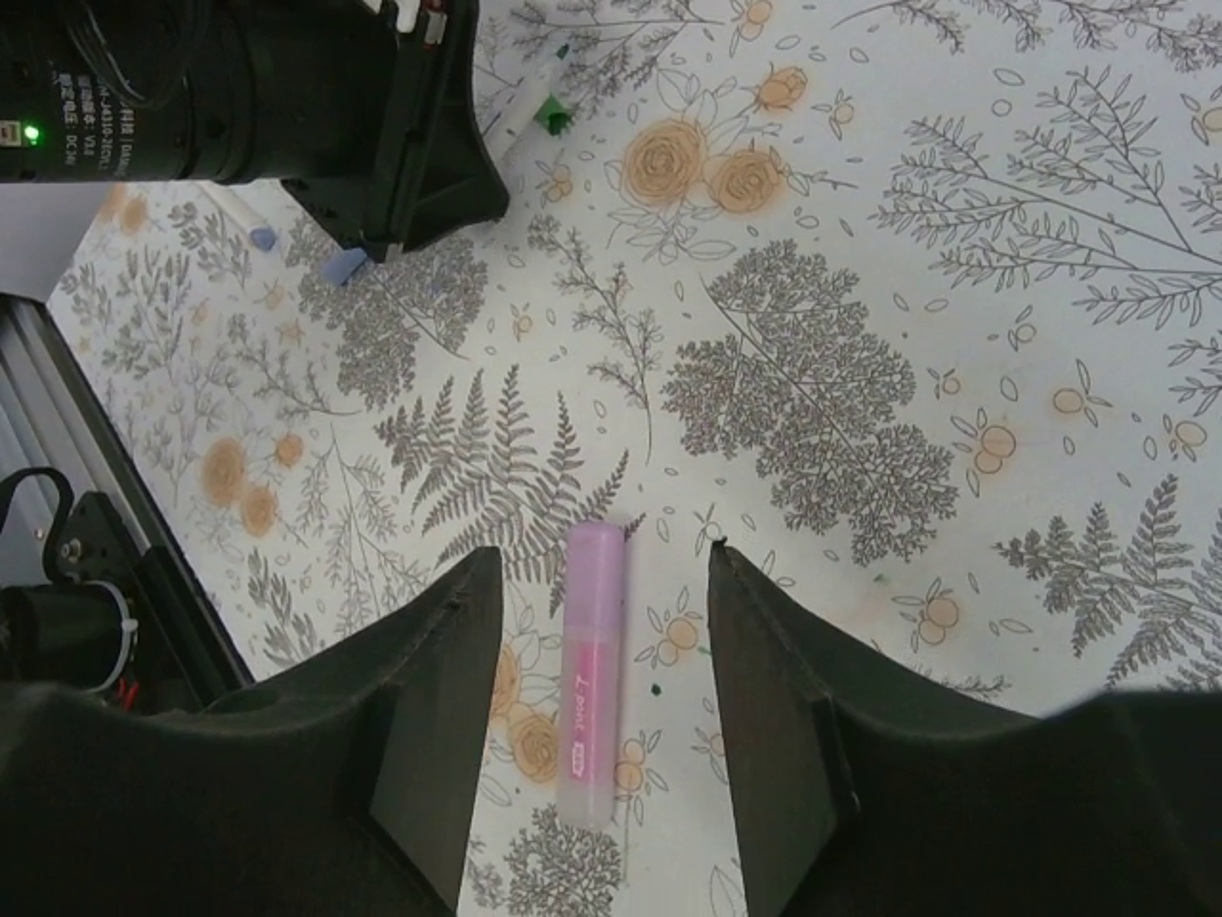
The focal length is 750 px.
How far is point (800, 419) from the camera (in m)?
0.281
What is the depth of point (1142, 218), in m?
0.238
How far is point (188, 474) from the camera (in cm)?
45.0
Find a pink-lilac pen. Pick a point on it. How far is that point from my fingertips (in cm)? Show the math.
Where the fingertips would meet: pixel (604, 563), depth ≈ 14.9 cm
Pink-lilac pen: pixel (592, 673), depth ≈ 29.0 cm
Ahead = object depth - fingertip depth = 29.0 - 14.9 = 14.1 cm
Right of the fingertips ≈ -0.6 cm
Down from the fingertips ≈ 6.1 cm
Straight-line distance = √(ahead² + right² + down²) = √(14.1² + (-0.6)² + 6.1²) = 15.4 cm
